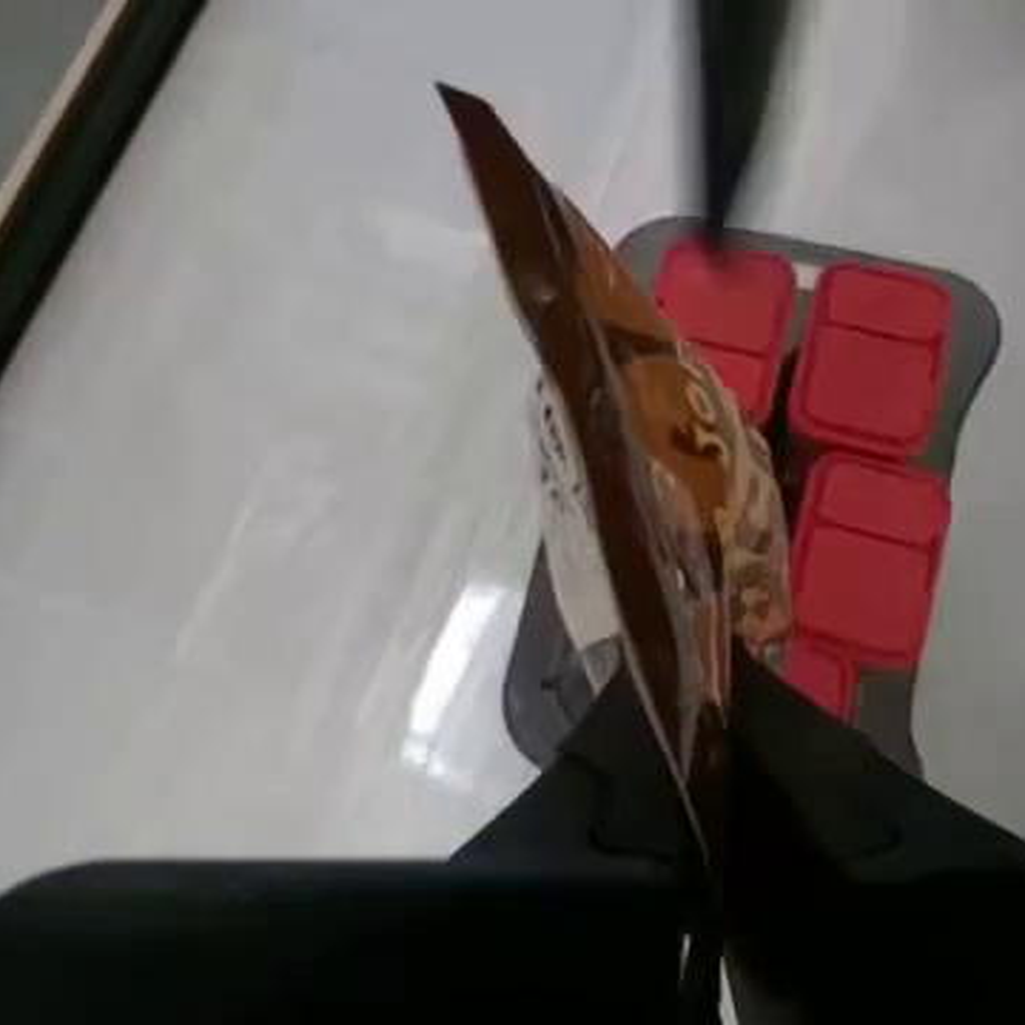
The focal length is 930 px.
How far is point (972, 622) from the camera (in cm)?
37.8
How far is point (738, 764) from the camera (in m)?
0.08
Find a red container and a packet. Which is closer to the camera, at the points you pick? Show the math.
Red container: at (875, 508), depth ≈ 29.7 cm
Packet: at (607, 360), depth ≈ 7.5 cm
Comparison: 7.5 < 29.7
Answer: packet
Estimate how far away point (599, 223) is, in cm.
41.3
